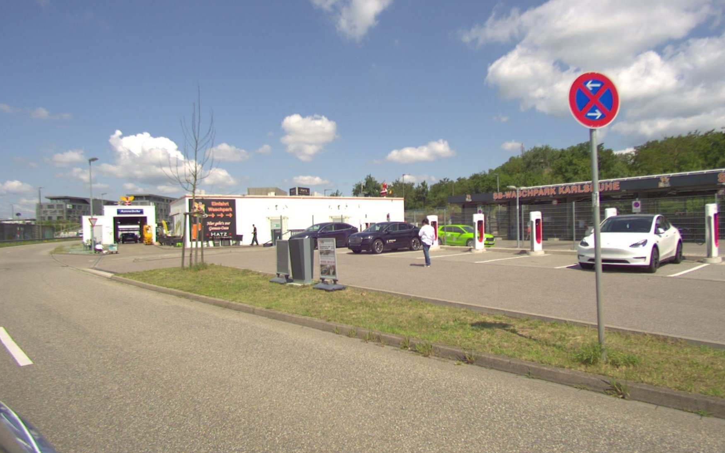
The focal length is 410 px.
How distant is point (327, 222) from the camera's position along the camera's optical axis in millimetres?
41963

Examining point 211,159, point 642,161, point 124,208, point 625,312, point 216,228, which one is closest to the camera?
point 625,312

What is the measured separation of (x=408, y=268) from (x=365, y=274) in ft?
7.59

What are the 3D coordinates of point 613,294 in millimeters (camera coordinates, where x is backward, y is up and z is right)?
(-8863, -1404, 5316)

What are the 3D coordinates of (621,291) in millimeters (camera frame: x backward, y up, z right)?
(-9297, -1400, 5756)

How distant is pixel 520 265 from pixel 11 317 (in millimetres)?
14192

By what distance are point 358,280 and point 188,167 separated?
7.12m

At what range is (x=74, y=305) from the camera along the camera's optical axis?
9312 millimetres

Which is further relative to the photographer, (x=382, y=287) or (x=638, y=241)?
(x=638, y=241)

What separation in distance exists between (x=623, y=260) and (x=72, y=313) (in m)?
13.5

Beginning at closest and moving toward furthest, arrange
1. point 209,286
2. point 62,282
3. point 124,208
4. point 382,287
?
point 382,287
point 209,286
point 62,282
point 124,208

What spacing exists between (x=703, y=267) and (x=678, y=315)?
301 inches

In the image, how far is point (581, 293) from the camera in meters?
9.19

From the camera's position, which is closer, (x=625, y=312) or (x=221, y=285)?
(x=625, y=312)

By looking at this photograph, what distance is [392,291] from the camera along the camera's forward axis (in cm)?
956

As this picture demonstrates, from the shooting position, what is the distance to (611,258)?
38.3 ft

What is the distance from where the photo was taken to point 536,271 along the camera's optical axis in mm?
12757

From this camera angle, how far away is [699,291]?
8.87 m

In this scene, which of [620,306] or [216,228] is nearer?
[620,306]

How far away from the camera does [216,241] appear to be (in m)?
36.4

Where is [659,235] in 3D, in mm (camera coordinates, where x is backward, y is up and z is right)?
(-12166, -253, 8611)

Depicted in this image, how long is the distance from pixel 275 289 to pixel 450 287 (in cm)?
429

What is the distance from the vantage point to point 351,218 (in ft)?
142
